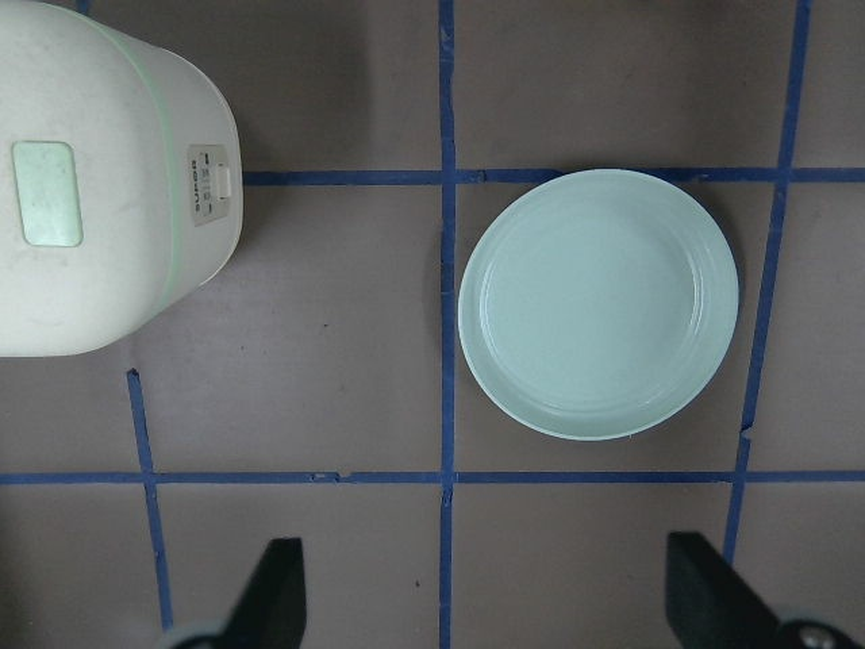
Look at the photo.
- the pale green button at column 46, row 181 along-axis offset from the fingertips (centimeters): 12
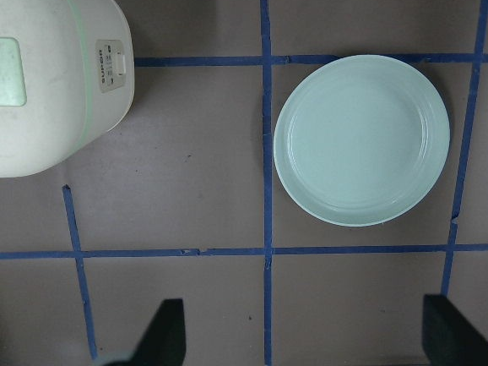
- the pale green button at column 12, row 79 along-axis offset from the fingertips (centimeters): 11
